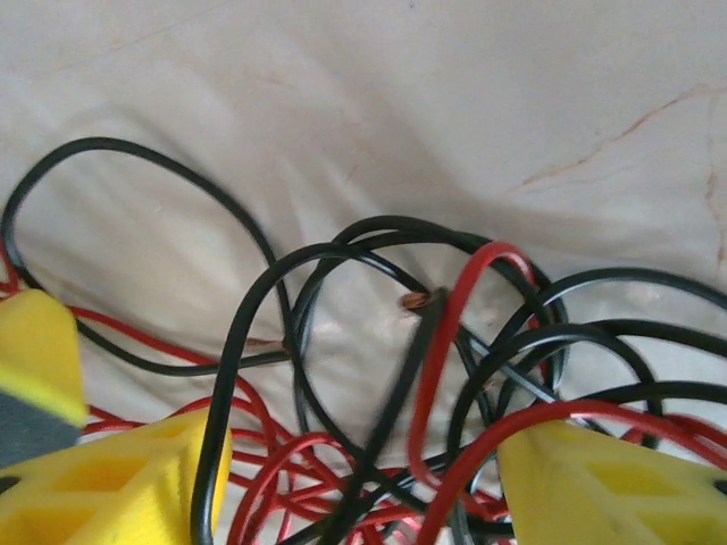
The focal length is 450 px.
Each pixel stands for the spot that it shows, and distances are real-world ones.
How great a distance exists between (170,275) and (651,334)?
0.130 metres

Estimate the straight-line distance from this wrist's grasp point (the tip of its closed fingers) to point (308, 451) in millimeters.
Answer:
60

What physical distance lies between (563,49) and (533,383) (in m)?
0.071

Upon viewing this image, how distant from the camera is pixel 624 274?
100mm

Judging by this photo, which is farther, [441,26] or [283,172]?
[283,172]

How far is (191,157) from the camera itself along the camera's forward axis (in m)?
0.119

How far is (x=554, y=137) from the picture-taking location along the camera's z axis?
0.095 metres

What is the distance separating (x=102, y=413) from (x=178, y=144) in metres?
0.117

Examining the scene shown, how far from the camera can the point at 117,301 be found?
0.485 ft

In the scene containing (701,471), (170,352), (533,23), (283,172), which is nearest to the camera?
(701,471)

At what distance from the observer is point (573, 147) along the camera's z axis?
0.310 ft

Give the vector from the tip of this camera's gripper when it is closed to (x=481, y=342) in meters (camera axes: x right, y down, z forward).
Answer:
(0.029, -0.016, 0.021)

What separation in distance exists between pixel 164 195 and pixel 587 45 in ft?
0.362

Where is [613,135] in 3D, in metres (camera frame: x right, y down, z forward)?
(0.052, -0.028, 0.092)

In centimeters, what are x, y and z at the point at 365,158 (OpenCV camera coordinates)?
(0.1, -2.7, 10.7)

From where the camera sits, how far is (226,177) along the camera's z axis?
119 millimetres

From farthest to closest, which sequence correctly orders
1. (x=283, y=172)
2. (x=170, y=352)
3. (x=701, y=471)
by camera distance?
(x=170, y=352) > (x=283, y=172) > (x=701, y=471)

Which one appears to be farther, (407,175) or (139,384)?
(139,384)

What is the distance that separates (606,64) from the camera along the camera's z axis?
0.087 m

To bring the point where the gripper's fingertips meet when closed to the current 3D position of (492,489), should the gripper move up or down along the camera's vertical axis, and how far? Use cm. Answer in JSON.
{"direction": "down", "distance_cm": 3.3}

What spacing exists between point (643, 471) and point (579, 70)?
0.074 m

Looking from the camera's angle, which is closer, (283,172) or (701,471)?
(701,471)

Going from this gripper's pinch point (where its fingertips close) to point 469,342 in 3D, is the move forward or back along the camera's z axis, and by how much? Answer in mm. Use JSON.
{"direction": "forward", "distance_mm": 20}

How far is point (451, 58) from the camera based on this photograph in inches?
3.69

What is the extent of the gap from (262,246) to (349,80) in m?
0.048

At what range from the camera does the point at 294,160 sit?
112mm

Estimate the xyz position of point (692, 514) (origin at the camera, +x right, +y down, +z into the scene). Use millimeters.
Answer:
(44, 32, 58)
